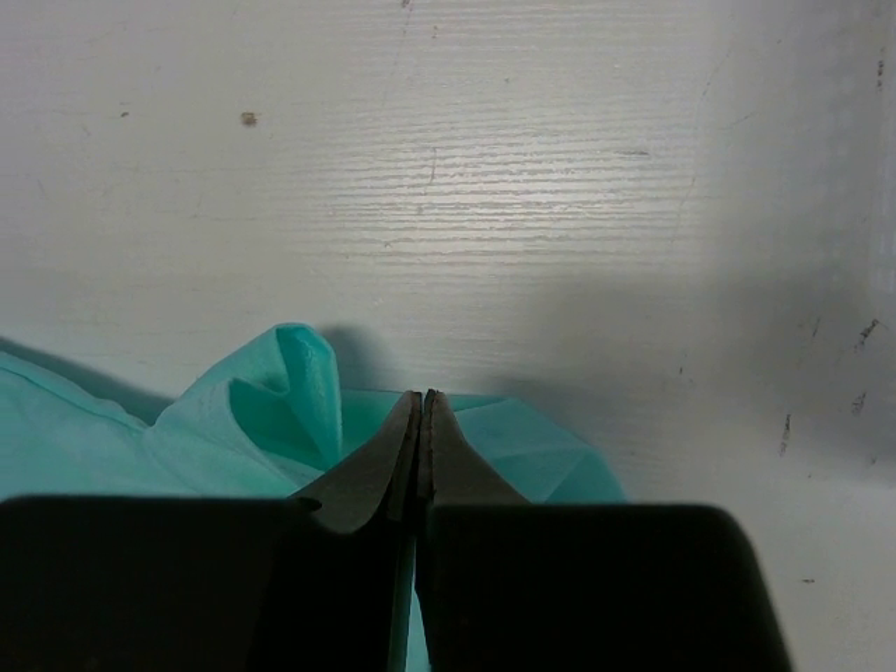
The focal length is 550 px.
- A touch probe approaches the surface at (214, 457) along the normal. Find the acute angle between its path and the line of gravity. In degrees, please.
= 7
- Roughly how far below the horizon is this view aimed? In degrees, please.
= 76
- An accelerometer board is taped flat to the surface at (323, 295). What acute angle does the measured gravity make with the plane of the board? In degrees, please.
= 90
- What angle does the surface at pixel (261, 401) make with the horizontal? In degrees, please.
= 25
